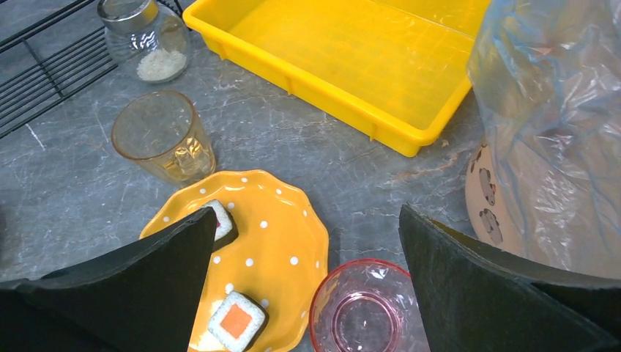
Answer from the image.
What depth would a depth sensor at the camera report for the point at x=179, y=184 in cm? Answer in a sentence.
The camera is separated from the point at x=179, y=184 by 35.4 cm.
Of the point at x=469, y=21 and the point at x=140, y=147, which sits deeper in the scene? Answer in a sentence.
Of the point at x=469, y=21 and the point at x=140, y=147, the more distant from the viewpoint is the point at x=469, y=21.
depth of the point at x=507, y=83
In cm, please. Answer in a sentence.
The point at x=507, y=83 sits 16.2 cm from the camera.
